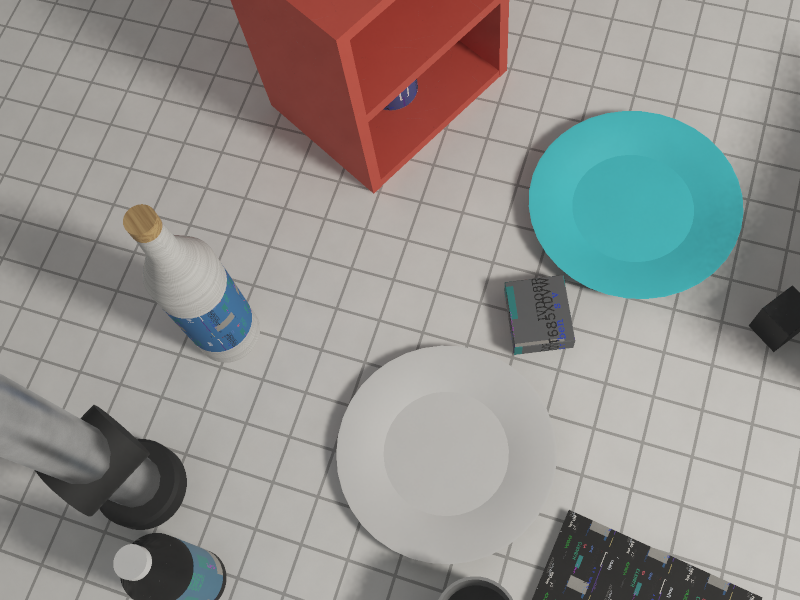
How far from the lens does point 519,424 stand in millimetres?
1014

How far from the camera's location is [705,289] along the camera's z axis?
3.482 ft

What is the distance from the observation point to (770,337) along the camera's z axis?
3.321 ft

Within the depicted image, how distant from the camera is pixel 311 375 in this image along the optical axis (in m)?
1.066

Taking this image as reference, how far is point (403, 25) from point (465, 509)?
21.16 inches

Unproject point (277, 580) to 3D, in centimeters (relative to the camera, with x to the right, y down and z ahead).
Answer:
(-13.0, 29.9, 98.6)

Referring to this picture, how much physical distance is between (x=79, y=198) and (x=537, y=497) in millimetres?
678

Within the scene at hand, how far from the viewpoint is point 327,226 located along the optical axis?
3.718 feet

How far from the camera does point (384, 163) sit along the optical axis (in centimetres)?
114.1

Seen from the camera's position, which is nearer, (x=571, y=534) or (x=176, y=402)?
(x=571, y=534)

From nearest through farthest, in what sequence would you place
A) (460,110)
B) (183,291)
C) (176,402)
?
(183,291) → (176,402) → (460,110)

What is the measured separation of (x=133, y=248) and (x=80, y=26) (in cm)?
35.8

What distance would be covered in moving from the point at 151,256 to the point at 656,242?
0.577 metres

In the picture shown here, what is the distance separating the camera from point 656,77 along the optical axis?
1168 millimetres

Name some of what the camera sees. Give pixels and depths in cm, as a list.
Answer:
- block [779, 319]: 98.2 cm

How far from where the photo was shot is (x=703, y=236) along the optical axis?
3.526 ft

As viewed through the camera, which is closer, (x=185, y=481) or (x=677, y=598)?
(x=677, y=598)

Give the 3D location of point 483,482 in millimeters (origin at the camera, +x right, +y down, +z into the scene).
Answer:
(90, 197, 1000)
